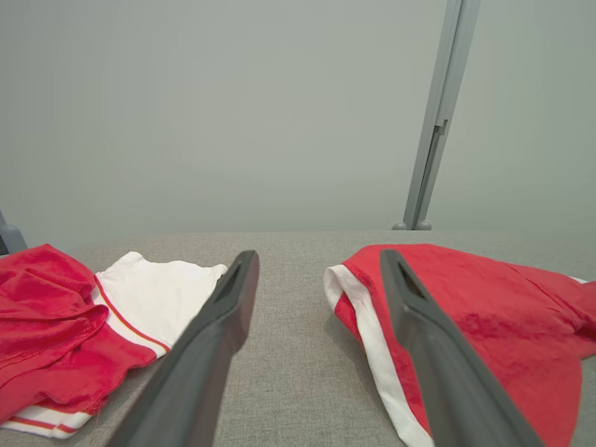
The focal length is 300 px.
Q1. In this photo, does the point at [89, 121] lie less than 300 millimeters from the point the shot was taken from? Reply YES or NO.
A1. NO

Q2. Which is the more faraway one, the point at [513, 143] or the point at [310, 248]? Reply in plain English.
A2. Comparing how far the point at [513, 143] and the point at [310, 248] are from the camera, the farther is the point at [513, 143].

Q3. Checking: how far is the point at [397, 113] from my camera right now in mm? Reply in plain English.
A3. The camera is separated from the point at [397, 113] by 666 millimeters.

